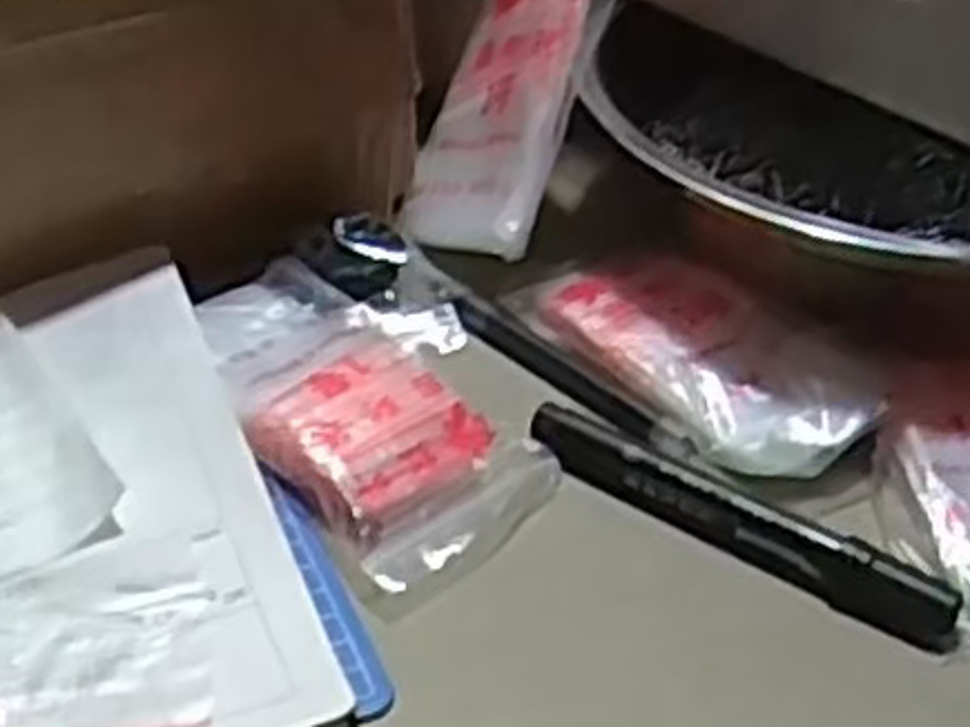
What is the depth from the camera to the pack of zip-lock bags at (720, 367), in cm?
48.3
